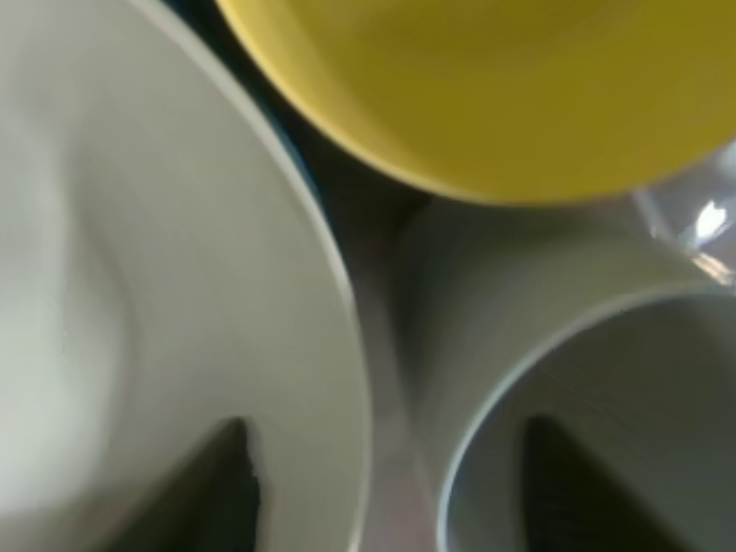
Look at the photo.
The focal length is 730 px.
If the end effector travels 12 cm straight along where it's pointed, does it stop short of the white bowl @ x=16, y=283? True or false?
false
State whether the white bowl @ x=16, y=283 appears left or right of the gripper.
left
